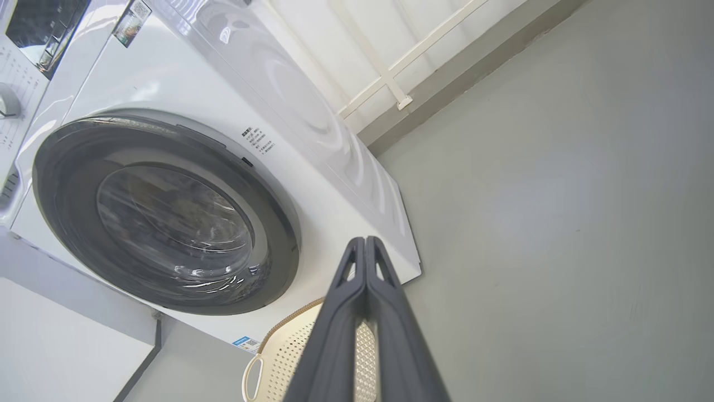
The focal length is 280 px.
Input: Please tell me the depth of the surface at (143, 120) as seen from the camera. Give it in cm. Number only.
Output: 36.4
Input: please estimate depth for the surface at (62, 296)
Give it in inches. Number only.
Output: 51.5
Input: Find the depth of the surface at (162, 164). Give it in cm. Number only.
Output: 41.0
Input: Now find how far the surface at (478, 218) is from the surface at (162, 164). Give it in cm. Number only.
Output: 62.5
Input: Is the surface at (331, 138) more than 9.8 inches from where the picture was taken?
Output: yes
